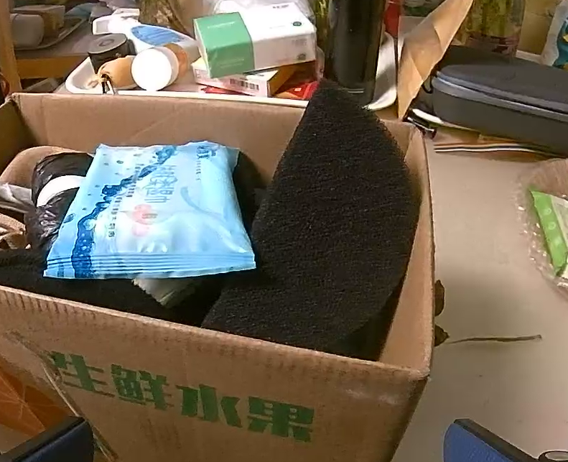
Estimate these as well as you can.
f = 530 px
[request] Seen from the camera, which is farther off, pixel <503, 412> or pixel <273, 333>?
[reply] Between pixel <503, 412> and pixel <273, 333>, the one lying at greater depth is pixel <503, 412>.
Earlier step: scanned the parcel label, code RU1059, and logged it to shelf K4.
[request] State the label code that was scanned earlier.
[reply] RU1059
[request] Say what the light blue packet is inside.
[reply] An open cardboard box
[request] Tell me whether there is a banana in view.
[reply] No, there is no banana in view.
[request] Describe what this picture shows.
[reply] An open cardboard box with green Chinese lettering holds a light blue packet, a black fuzzy piece of material and other items, on a cluttered table with small boxes and bottles behind it.
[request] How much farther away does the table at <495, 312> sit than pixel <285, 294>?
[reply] Behind pixel <285, 294>, at a greater camera distance, sits the table at <495, 312>, by 0.190 metres.
